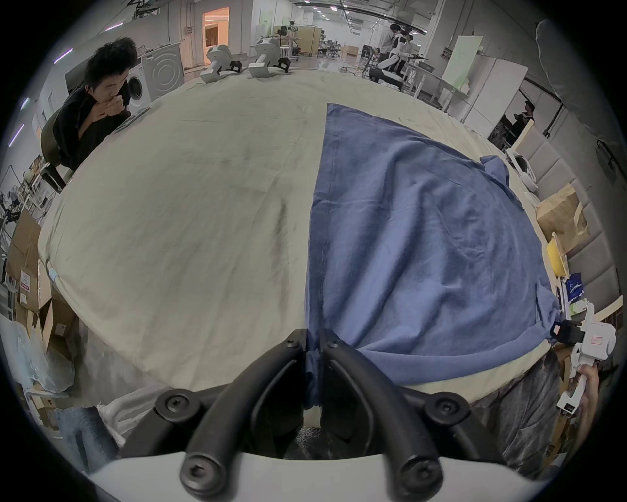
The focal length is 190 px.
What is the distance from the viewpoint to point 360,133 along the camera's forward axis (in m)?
0.281

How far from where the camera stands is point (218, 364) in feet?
0.398

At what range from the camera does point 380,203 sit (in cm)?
20.4

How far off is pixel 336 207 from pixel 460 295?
18.2cm

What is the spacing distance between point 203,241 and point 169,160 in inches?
7.13

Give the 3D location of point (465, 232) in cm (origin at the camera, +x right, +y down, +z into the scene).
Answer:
(22.7, -2.9, 21.5)

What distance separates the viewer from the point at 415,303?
165 millimetres

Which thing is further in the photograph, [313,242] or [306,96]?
[306,96]

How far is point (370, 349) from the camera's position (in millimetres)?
142

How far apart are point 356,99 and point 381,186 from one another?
0.406 m

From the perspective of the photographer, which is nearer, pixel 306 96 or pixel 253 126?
pixel 253 126

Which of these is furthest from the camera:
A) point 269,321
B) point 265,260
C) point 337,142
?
point 337,142

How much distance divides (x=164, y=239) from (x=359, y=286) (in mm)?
205

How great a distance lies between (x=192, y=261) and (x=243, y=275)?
0.175ft

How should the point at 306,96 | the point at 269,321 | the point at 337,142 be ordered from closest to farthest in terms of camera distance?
1. the point at 269,321
2. the point at 337,142
3. the point at 306,96

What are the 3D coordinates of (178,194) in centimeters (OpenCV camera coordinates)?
(-16.4, -7.0, 18.1)

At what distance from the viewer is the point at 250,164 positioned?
0.213 m

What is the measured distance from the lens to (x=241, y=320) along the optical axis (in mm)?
138

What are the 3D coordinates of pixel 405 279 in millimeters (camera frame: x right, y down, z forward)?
(95, 29, 177)

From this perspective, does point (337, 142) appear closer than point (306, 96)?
Yes

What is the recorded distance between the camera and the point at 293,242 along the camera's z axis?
173 millimetres

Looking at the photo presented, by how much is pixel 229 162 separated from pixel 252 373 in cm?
24.1

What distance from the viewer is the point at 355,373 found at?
65 millimetres
